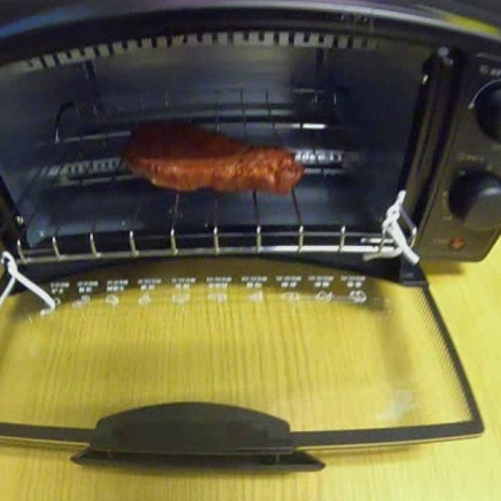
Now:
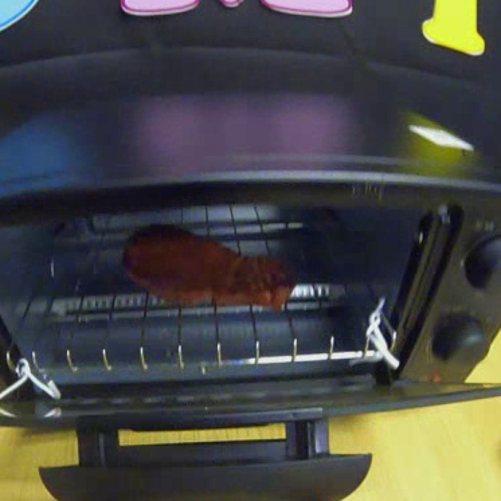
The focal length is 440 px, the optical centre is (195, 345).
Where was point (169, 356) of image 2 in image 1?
[172, 215]
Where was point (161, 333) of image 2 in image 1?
[164, 199]
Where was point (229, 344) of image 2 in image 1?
[235, 204]
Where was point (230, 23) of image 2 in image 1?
out of view
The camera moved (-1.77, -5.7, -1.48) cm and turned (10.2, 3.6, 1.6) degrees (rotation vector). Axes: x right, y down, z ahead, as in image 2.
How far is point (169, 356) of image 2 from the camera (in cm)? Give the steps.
In image 1: (172, 215)
Lens distortion: too large to triangulate
Depth by eye: about 31.2 cm
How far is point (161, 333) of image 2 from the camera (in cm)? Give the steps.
In image 1: (164, 199)
Lens distortion: too large to triangulate
Depth by eye: about 32.8 cm
